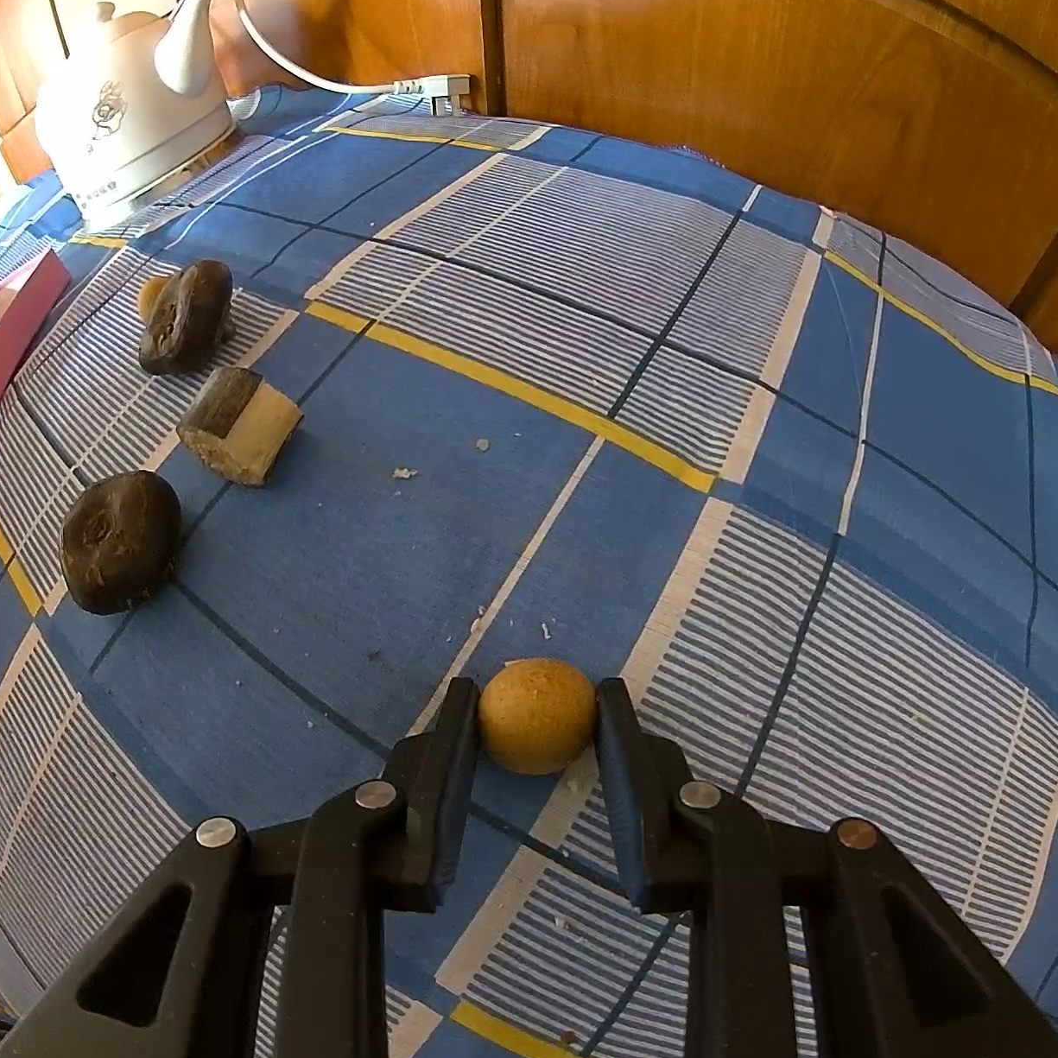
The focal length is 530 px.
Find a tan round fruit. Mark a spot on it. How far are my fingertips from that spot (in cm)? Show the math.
Where the fingertips would meet: at (540, 698), depth ≈ 12.9 cm
Tan round fruit: at (536, 714), depth ≈ 10.6 cm
Ahead = object depth − fingertip depth = 10.6 − 12.9 = -2.3 cm
Right of the fingertips ≈ -0.1 cm
Down from the fingertips ≈ -0.3 cm
Total distance = √(ahead² + right² + down²) = √((-2.3)² + (-0.1)² + (-0.3)²) = 2.3 cm
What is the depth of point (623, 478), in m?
0.147
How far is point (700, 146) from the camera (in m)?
0.246
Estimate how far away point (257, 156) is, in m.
0.256
